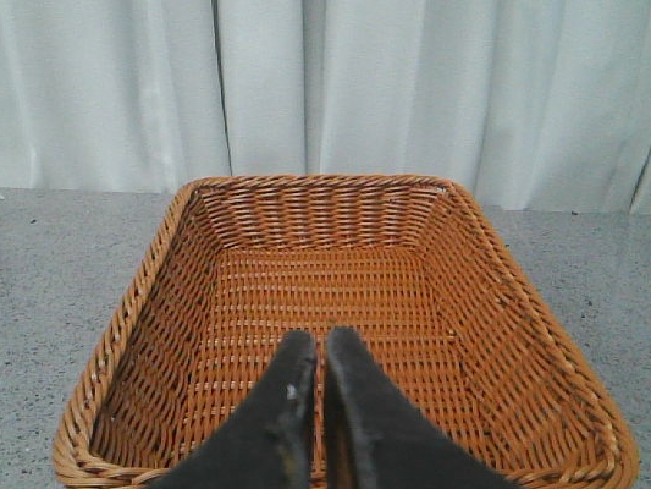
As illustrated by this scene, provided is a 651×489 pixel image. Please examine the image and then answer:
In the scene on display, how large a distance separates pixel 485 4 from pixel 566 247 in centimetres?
24.0

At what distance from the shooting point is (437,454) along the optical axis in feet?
0.227

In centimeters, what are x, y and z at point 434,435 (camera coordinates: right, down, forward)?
(1.3, 2.3, 7.4)

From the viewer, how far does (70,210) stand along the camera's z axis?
0.607 m

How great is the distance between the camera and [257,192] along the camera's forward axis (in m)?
0.514

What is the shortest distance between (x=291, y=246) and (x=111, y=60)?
0.265 meters

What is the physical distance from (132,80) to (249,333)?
0.331 meters

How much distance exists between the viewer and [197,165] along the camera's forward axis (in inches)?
24.85

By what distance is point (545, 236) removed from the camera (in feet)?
1.945

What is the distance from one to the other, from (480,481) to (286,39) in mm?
550

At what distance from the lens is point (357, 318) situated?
0.426 metres

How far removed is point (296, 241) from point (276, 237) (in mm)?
17

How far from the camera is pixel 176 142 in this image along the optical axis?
619 millimetres

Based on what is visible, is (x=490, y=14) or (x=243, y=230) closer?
(x=243, y=230)

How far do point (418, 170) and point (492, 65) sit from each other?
4.98 inches

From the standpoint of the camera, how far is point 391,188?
0.519m

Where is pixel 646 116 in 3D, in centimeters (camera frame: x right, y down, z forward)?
(31.2, -12.4, 59.2)

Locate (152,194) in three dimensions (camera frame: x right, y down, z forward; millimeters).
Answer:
(-189, -54, 653)

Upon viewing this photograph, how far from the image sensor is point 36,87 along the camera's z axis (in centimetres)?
60.6

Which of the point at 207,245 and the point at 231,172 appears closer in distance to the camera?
the point at 207,245

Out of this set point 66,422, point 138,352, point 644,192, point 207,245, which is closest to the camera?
point 66,422

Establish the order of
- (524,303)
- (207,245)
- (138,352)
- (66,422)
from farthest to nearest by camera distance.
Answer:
(207,245) > (524,303) > (138,352) > (66,422)

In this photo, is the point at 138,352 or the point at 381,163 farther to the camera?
the point at 381,163
